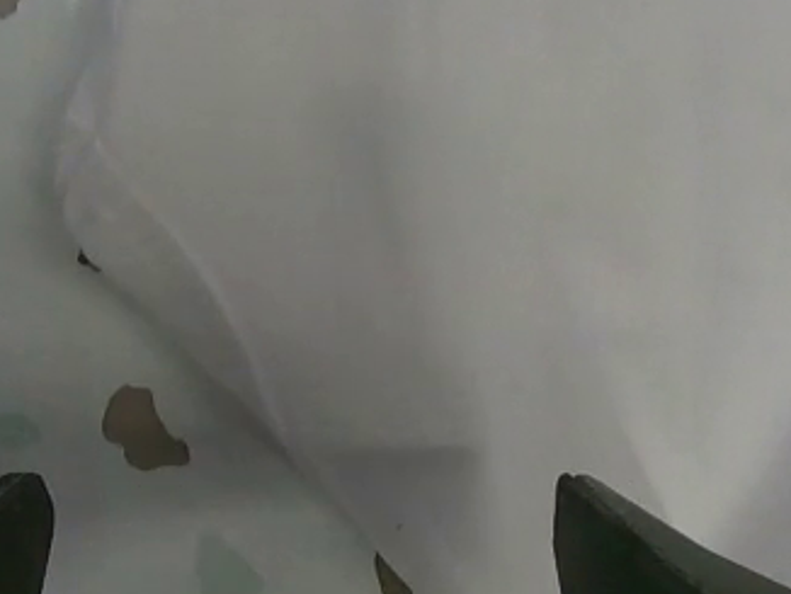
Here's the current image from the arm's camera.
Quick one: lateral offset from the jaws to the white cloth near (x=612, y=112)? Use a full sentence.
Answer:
The lateral move that lines the hand up with the white cloth near (x=612, y=112) is 6.1cm right.
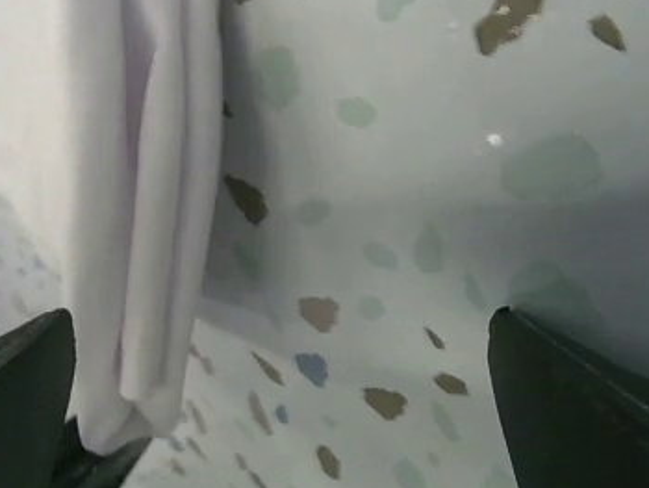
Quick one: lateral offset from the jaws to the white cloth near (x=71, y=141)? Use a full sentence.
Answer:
The lateral move that lines the hand up with the white cloth near (x=71, y=141) is 4.8cm left.
